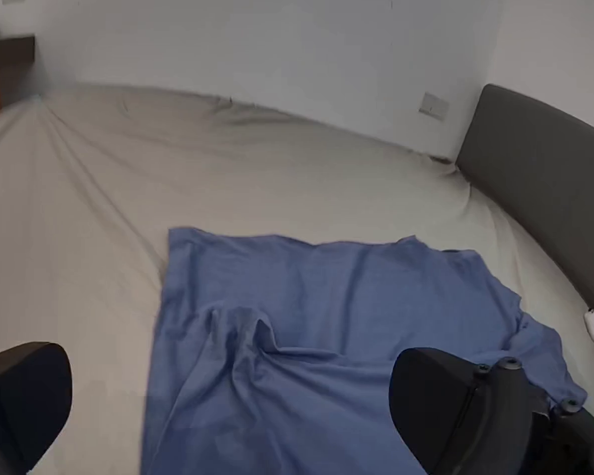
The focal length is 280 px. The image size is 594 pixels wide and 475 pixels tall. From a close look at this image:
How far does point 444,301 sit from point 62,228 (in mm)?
594

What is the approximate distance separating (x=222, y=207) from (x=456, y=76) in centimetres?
139.6

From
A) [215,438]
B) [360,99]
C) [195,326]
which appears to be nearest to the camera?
[215,438]

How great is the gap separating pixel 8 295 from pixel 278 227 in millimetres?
396

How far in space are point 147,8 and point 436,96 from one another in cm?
139.3

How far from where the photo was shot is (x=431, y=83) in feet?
3.849

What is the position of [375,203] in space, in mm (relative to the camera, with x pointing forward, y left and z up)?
(661, -187, 77)

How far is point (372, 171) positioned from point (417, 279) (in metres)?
0.477

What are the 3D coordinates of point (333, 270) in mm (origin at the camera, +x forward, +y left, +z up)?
(419, -55, -49)

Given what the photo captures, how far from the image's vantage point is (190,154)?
58.3cm

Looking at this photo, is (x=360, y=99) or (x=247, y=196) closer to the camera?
(x=247, y=196)

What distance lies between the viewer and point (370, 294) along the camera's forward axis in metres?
0.403

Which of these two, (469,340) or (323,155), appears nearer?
(469,340)

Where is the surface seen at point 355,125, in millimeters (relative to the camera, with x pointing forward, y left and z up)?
(1255, -292, 512)

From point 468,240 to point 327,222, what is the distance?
0.416m

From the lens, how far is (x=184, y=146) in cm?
60.7

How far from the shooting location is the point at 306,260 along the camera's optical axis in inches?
16.46

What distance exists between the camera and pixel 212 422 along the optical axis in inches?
7.94

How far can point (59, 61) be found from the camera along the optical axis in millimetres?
793

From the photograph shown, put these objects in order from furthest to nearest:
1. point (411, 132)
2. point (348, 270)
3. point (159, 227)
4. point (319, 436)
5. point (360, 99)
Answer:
point (411, 132)
point (360, 99)
point (348, 270)
point (159, 227)
point (319, 436)

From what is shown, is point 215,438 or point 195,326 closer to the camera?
point 215,438

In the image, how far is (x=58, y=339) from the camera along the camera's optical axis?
0.633ft

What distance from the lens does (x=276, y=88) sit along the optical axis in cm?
110.0
